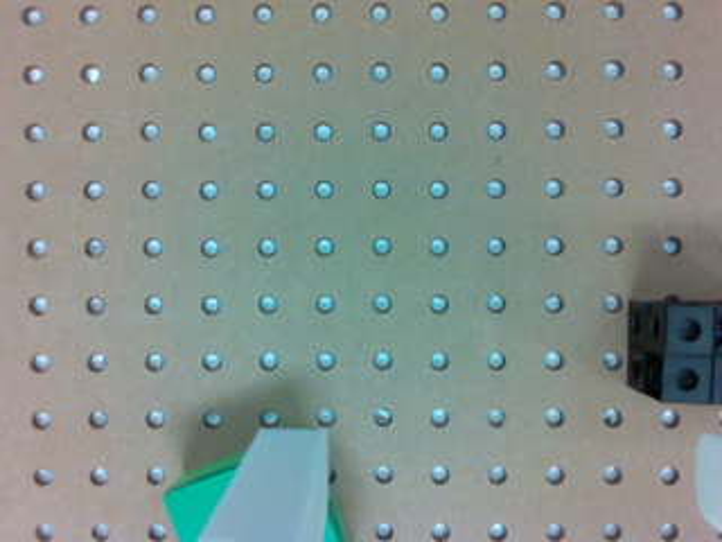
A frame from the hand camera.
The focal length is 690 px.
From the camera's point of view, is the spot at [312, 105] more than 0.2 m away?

yes

